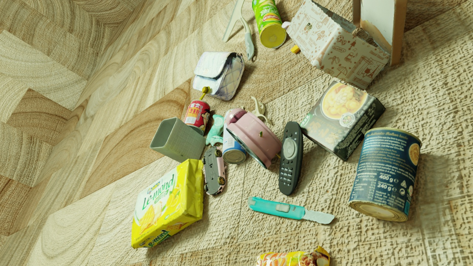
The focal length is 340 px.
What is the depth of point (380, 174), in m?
0.428
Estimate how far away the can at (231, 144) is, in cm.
80.0
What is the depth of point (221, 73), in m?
0.963
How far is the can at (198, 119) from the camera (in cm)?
97.2
